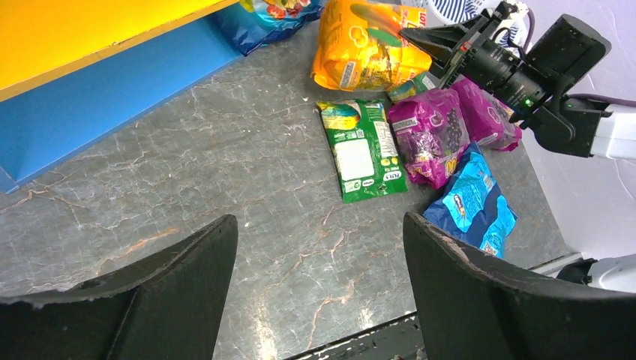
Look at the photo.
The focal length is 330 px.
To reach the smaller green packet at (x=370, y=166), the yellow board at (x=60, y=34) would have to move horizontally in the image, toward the right.
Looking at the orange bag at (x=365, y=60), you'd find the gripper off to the left in this shot.
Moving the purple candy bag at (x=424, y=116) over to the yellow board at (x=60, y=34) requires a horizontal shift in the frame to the left.
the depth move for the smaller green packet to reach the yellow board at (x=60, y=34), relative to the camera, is closer
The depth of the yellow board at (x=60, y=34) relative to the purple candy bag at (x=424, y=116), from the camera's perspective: closer.
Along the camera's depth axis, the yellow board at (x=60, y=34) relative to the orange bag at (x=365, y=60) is closer.
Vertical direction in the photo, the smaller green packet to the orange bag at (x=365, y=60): up.
